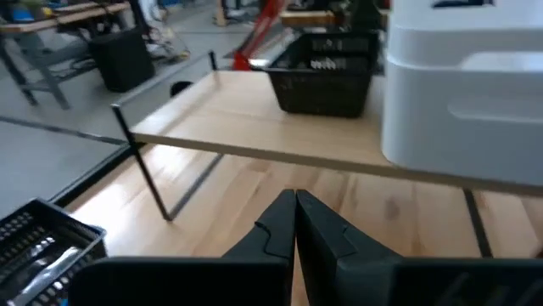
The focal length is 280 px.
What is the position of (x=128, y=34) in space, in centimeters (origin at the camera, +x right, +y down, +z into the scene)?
(-167.4, -139.6, 315.4)

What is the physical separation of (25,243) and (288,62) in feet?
1.363

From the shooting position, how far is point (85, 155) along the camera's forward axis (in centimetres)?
214.8

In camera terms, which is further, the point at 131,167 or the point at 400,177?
the point at 131,167

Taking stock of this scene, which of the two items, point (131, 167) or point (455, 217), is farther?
point (131, 167)

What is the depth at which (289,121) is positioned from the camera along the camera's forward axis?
291 millimetres

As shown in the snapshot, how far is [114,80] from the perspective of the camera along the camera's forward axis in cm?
313.4

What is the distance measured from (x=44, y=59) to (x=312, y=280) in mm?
3657

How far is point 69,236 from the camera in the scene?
35.9cm

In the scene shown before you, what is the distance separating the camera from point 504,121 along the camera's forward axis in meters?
0.172

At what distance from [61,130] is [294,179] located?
2899 millimetres

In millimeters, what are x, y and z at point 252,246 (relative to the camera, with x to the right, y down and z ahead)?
(-5, 21, 62)

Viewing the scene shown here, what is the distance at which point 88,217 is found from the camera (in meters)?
0.409

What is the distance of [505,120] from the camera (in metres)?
0.172

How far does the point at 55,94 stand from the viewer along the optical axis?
9.345 feet

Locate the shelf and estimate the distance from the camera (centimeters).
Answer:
(254,128), 28.4 centimeters

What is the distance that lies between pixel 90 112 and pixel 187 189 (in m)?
2.955

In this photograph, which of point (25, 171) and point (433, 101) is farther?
point (25, 171)
